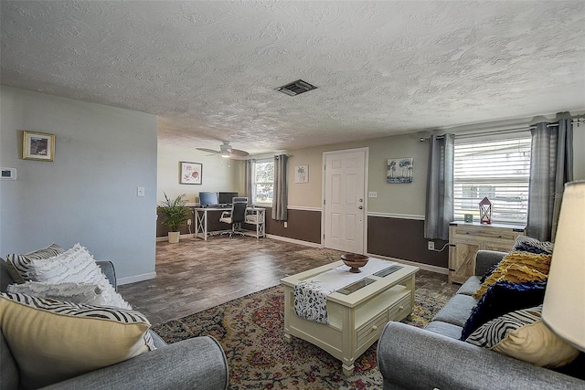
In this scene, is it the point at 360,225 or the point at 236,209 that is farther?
the point at 236,209

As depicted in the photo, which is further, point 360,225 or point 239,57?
point 360,225

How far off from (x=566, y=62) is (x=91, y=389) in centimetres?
326

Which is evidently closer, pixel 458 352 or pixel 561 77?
pixel 458 352

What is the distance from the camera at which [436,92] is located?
8.64 ft

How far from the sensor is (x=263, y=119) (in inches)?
145

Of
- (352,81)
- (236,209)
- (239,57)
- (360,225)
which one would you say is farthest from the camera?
(236,209)

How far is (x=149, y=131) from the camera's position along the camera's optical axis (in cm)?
352

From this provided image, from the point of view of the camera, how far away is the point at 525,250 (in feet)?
6.69

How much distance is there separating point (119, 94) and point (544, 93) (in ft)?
14.1

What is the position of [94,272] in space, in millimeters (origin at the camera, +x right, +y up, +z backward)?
(-1114, -438, -1495)

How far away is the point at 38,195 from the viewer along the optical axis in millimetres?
2789

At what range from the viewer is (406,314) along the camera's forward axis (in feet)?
7.84

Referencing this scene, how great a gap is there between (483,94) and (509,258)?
1680 millimetres

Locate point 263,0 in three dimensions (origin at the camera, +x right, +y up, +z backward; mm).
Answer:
(-151, 1024, -1396)

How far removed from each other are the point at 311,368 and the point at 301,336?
0.24 meters

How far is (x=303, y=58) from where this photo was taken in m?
1.99

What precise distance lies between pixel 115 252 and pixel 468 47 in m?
4.06

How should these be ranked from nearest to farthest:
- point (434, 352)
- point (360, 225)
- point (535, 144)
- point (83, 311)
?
point (83, 311), point (434, 352), point (535, 144), point (360, 225)

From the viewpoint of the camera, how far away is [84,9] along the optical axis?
1.48 meters

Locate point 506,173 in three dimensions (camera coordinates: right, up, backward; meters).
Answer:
(2.89, 0.30, -3.58)

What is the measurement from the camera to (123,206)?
11.0ft

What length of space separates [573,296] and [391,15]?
1.56 metres
